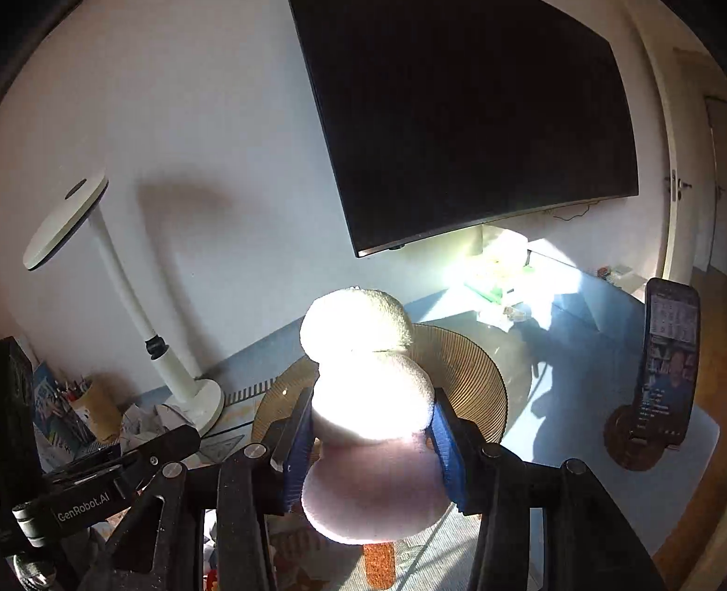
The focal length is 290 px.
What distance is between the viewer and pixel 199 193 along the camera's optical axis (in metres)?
0.387

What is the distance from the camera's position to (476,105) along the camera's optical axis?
0.359m

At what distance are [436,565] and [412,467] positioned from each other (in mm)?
188

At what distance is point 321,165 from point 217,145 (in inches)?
6.84

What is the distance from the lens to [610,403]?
0.240 metres

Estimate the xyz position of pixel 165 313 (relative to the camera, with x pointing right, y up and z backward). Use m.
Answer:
(-0.358, -0.025, -0.432)

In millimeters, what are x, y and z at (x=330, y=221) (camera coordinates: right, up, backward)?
(-55, 125, -472)

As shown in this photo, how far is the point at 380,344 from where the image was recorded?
0.372 ft

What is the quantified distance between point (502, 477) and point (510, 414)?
0.285m

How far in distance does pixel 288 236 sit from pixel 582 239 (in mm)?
798

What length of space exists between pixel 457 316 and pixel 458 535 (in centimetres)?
37.5

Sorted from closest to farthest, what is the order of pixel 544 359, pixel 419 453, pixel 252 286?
1. pixel 419 453
2. pixel 544 359
3. pixel 252 286

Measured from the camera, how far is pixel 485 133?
38.1 cm

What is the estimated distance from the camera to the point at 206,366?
49.2cm

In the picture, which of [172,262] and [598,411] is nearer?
[598,411]

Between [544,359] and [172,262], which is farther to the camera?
[172,262]

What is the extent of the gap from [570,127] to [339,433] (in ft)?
2.259

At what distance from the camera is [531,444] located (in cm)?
24.2

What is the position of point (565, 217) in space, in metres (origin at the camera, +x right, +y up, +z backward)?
(0.535, 0.221, -0.612)

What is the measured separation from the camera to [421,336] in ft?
1.182

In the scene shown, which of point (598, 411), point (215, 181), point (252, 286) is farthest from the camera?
point (252, 286)

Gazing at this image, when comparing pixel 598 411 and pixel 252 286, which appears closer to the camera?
pixel 598 411

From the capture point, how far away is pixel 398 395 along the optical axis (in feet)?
0.324
